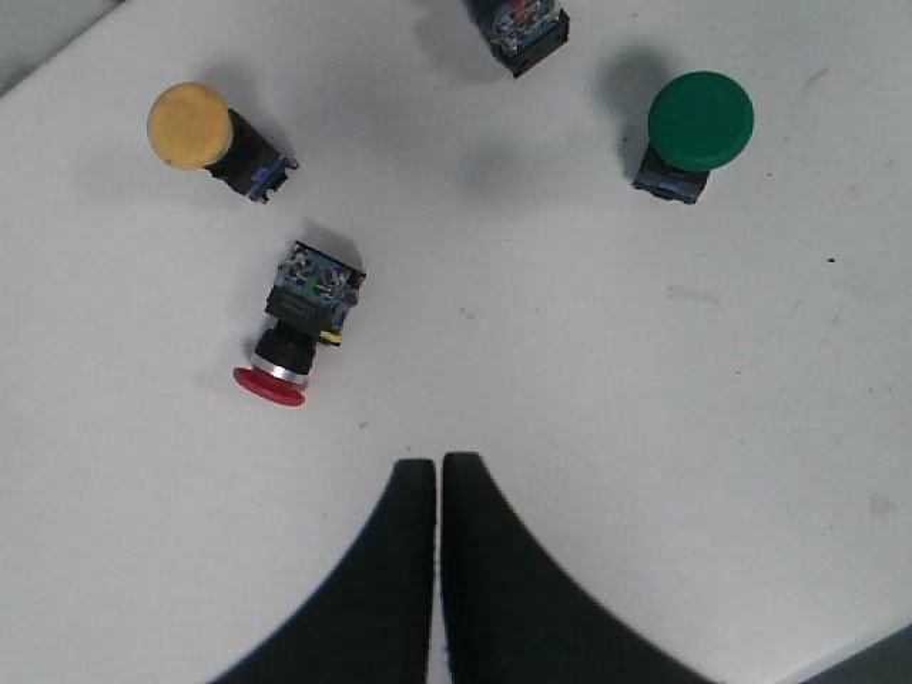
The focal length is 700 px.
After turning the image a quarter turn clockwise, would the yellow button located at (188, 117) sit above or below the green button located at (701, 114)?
Above

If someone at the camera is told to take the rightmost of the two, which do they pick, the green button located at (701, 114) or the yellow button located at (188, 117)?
The green button

